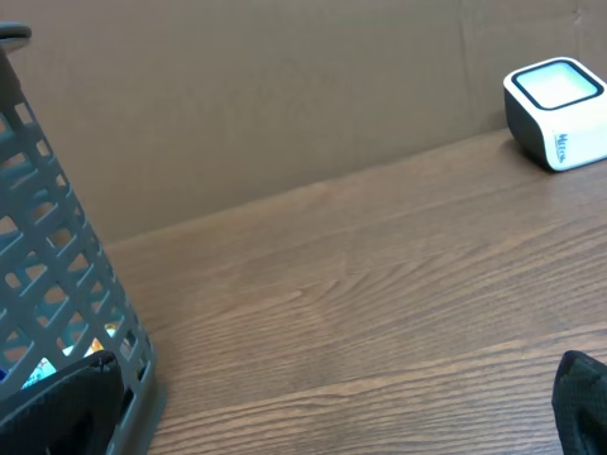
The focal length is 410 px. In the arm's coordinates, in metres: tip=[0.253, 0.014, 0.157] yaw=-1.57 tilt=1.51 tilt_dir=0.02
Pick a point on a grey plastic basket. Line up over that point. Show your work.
Grey plastic basket: at (23, 291)
Going straight down, the gripper lands: below the image
Gap right in the image ≈ -0.168 m
Gap up in the image ≈ 0.099 m
Image right, in the arm's axes = (cos(yaw), sin(yaw)) = (cos(-1.57), sin(-1.57)) = (0.001, -1.000)
Image up, in the arm's axes = (-sin(yaw), cos(yaw)) = (1.000, 0.001)
Move = gap right × image right + gap up × image up = -0.168 × (0.001, -1.000) + 0.099 × (1.000, 0.001) = (0.099, 0.168) m
Target = tip + move = (0.253, 0.014) + (0.099, 0.168) = (0.352, 0.182) m
Distance to move = √(0.099² + 0.168²) = 0.195 m
Already lined up (within 0.02 m)? 0.195 ≥ 0.02, so no
